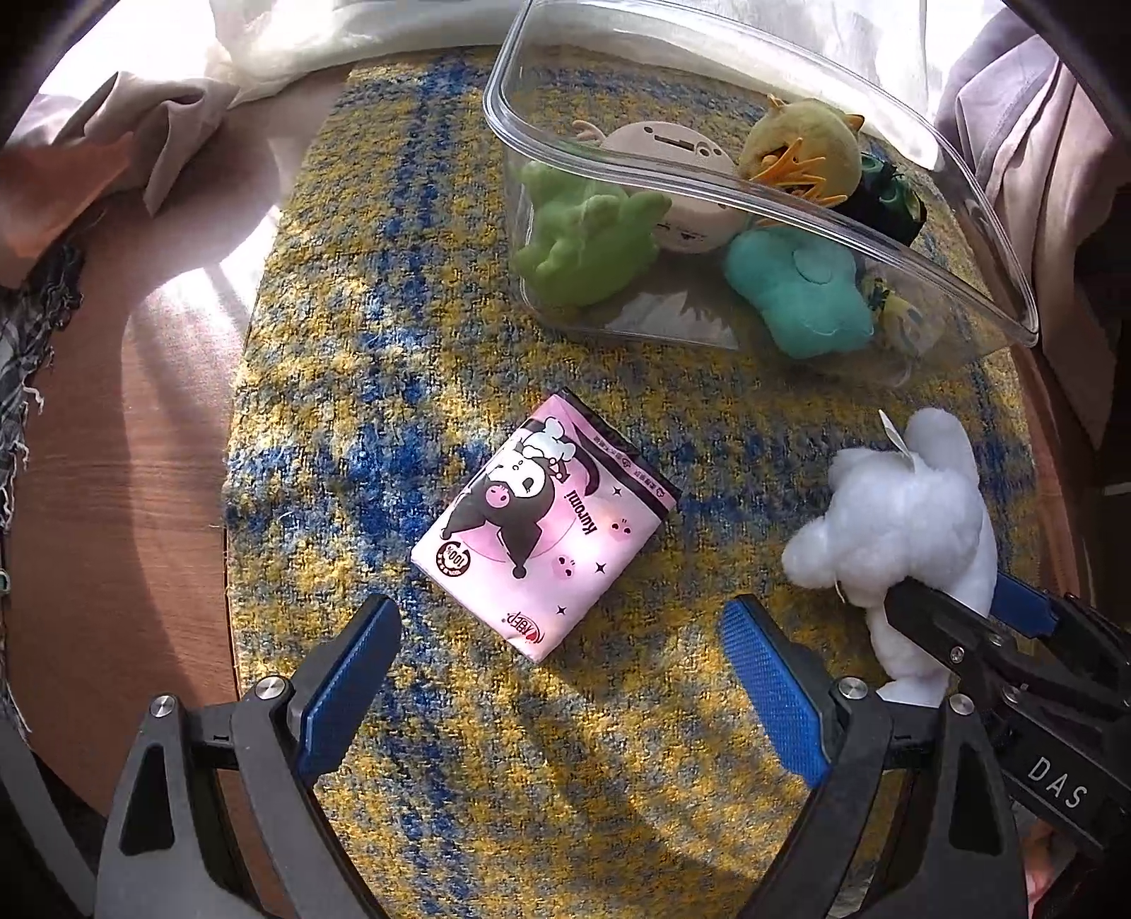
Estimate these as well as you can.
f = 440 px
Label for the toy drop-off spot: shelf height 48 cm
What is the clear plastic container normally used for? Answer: Storing or holding things
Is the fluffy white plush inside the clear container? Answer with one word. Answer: No
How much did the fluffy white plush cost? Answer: I can't tell its price from the photo
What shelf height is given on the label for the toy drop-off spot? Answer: 48 cm
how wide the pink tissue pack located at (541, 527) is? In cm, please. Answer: About 7.1 cm.
